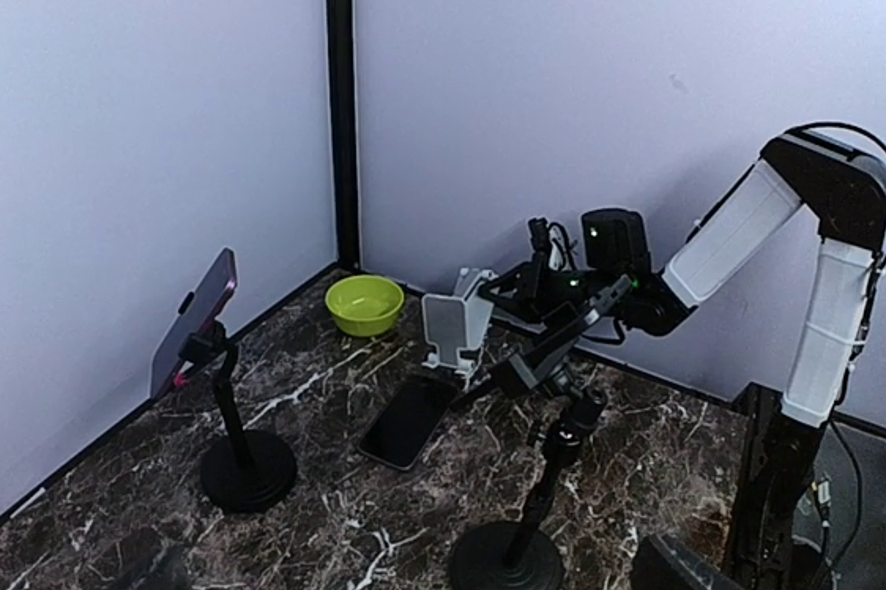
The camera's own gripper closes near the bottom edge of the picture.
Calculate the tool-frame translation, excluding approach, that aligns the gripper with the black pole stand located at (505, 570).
right by 9.3 cm, then down by 34.5 cm
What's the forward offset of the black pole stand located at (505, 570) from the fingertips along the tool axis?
about 25.7 cm
